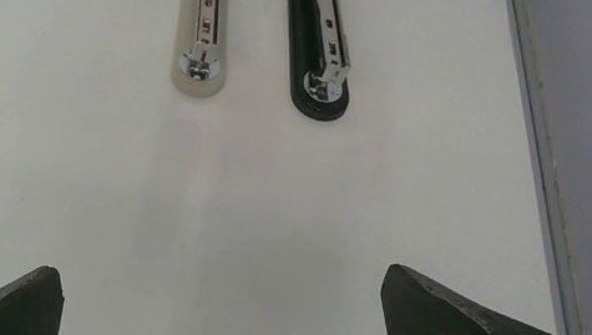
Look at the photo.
What depth would a depth sensor at the camera report for the spot at pixel (x=158, y=31), in inches? Round it. Answer in JSON.
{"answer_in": 15}
how far away is the spot at pixel (x=416, y=44) from the spot at pixel (x=262, y=23)
(in inches) Round it. Answer in JSON.
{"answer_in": 5}
Could you estimate how far the spot at pixel (x=262, y=23) is from the camera, in inches? Round it. Answer in JSON.
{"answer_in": 16}
From this vantage point, how far off is the spot at pixel (x=552, y=172), in inches? Round it. Answer in JSON.
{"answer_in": 18}
Who's closer to the camera, the spot at pixel (x=416, y=44) or the spot at pixel (x=91, y=95)? Answer in JSON.
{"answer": "spot at pixel (x=91, y=95)"}
From where this photo was taken, how far away is the spot at pixel (x=460, y=300), in inches? Round it. Answer in JSON.
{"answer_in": 5}
